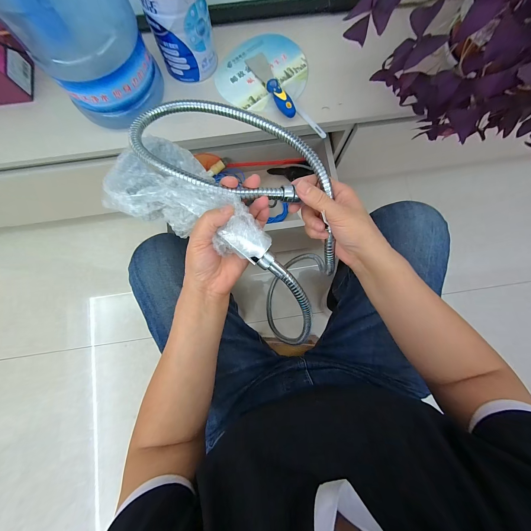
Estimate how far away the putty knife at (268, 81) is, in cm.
54.1
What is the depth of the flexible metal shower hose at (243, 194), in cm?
29.5
